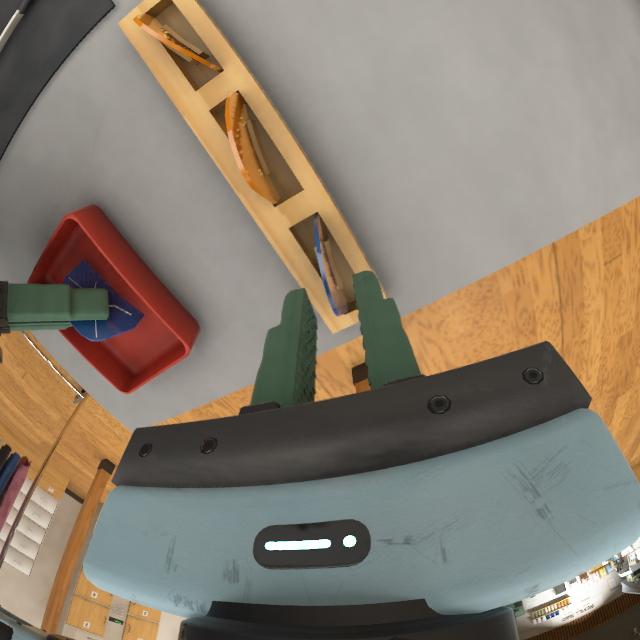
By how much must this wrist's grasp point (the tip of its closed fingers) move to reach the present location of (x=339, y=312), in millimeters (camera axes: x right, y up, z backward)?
(4, -7, -18)

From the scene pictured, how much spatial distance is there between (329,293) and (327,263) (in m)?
0.028

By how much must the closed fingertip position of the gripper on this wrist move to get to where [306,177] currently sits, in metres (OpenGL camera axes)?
(-0.014, 0.064, -0.003)

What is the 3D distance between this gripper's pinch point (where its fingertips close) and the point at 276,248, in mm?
51

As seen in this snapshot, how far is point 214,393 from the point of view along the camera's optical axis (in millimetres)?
269

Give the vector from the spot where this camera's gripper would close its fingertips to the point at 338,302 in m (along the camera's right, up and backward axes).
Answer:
(0.004, -0.001, -0.026)

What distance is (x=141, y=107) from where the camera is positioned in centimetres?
14.2

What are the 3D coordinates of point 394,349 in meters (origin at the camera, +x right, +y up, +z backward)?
(0.022, -0.009, -0.093)

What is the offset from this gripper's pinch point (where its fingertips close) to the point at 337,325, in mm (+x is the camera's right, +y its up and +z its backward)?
(5, -14, -54)

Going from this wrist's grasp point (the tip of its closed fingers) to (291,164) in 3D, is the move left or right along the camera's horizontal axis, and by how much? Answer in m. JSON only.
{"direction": "left", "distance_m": 0.022}

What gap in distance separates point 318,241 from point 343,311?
0.048m

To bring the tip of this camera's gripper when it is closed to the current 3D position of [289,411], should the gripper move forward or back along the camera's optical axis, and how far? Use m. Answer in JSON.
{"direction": "back", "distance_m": 0.084}

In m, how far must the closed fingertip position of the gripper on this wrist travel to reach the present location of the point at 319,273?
0.042

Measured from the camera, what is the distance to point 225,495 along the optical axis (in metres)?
0.052

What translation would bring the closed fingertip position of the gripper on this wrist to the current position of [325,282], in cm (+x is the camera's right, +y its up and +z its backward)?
(-0.4, 0.8, -0.3)

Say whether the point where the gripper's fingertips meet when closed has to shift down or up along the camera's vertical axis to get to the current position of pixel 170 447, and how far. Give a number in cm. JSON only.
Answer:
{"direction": "down", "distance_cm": 4.2}

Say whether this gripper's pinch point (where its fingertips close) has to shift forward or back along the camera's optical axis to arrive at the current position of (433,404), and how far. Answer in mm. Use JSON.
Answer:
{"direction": "back", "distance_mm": 95}

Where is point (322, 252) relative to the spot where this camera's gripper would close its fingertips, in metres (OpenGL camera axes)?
(-0.005, 0.024, -0.009)

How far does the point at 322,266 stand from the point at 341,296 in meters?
0.048

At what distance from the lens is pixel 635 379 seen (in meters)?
1.544
